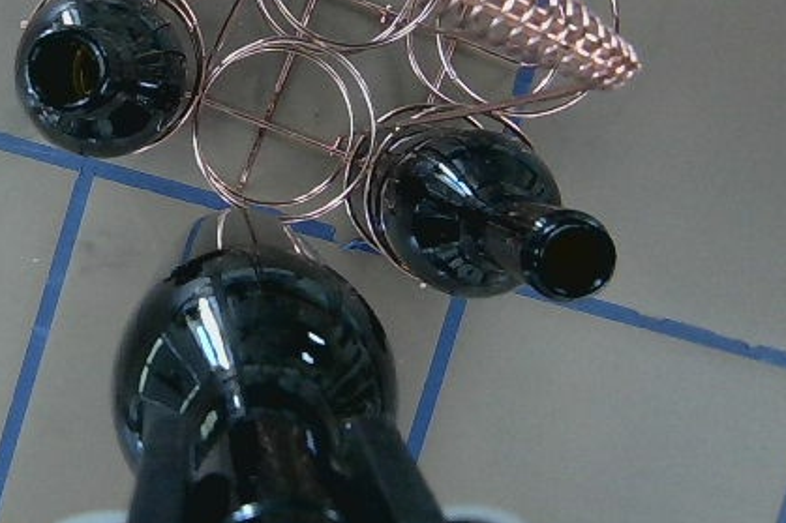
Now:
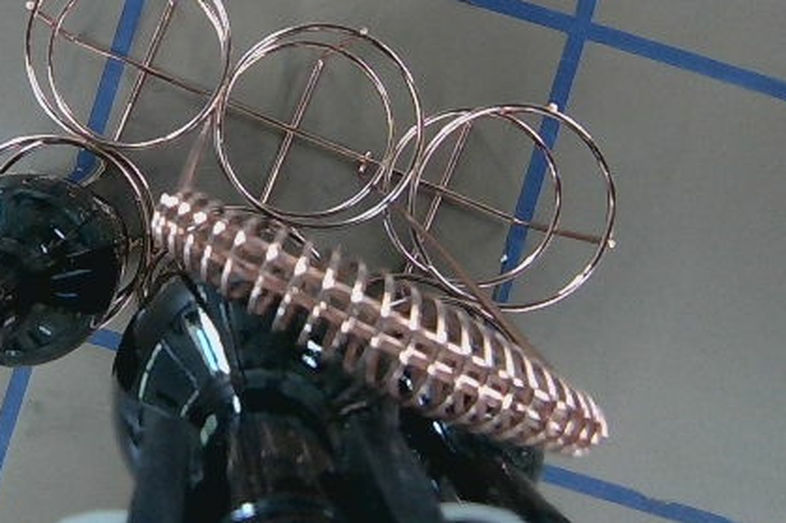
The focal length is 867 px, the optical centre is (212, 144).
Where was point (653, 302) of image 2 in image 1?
[647, 137]
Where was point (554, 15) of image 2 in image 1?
out of view
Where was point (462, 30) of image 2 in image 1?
out of view
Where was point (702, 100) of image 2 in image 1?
out of view
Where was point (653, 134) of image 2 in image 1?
out of view
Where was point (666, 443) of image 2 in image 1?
[659, 264]
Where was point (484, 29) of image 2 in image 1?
out of view
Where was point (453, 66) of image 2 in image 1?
out of view
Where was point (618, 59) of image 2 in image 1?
out of view
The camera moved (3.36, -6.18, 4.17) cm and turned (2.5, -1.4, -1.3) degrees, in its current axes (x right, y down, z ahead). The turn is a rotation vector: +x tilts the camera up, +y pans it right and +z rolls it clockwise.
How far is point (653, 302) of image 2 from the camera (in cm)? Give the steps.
Same point in image 1: (647, 137)
Lens distortion: small
Corrected for the turn = (647, 137) rotated by (-2.5, 1.4, 1.3) degrees = (674, 185)
Shift in y = 185 - 302 = -117 px
Pixels from centre = 185 - 144 = 41 px
Depth = (focal length * move down - pixels from centre * move ahead) / shift = (867 * (-6.18) - 41 * 4.17) / (-117) = (-5358.06 - 170.97) / (-117) = -5529.03 / (-117) = 47.3 cm
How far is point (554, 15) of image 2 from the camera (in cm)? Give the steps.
Same point in image 1: out of view, so can't triangulate
Depth by eye: about 47.3 cm
